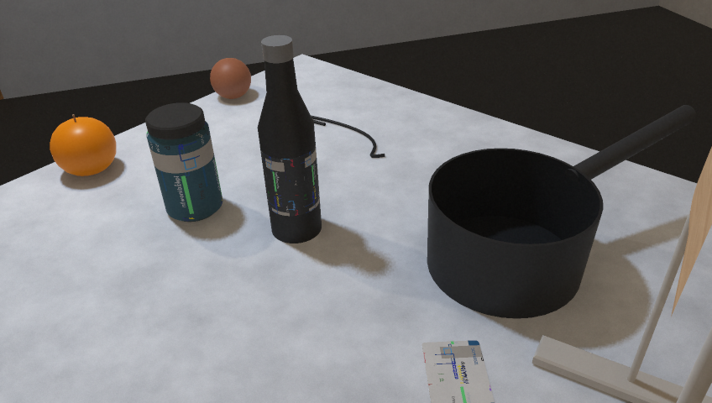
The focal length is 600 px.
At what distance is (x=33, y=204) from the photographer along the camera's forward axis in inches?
30.28

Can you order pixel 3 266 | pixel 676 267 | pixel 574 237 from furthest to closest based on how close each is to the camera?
pixel 3 266, pixel 574 237, pixel 676 267

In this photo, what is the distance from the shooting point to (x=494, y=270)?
1.828 feet

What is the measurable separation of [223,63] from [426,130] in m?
0.345

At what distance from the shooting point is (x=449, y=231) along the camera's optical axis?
56.9cm

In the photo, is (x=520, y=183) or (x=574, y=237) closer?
(x=574, y=237)

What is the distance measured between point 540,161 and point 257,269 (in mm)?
333

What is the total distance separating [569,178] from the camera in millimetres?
640

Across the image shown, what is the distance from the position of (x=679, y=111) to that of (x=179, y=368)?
0.596m

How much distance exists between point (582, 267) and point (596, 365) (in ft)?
0.325

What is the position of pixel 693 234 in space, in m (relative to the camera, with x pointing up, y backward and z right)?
(-0.015, -0.272, 0.153)

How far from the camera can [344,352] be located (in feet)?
1.839

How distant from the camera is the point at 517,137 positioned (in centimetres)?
87.6

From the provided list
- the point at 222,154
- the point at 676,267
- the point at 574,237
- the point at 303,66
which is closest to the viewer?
the point at 676,267

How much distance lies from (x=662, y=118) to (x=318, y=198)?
0.395 metres

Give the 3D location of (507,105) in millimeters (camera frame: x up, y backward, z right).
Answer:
(450, -2801, 710)

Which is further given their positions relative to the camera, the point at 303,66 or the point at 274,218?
the point at 303,66

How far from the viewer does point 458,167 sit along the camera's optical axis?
0.664 meters

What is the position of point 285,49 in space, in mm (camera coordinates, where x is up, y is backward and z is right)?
(146, -573, -68)

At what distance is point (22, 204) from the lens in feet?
2.525

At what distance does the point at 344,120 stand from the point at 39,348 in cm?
53.0

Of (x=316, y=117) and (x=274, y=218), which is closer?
(x=274, y=218)

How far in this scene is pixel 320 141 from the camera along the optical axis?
2.889ft
